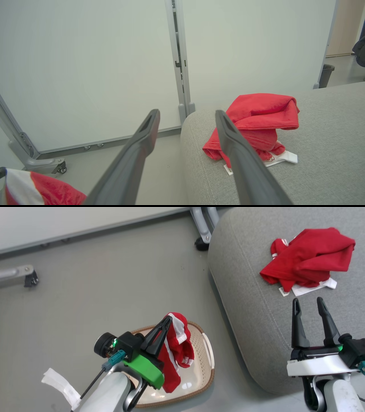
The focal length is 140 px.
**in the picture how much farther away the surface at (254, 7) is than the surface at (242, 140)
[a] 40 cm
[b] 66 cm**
b

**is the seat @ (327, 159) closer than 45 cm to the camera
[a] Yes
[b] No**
a

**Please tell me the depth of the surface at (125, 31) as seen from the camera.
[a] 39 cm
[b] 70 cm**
b

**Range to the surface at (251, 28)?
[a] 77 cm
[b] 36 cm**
a

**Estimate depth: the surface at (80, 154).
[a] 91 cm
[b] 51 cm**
a

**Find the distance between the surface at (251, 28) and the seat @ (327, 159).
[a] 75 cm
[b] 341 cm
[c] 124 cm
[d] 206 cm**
a

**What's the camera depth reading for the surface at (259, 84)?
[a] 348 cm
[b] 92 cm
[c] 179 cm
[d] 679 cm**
b

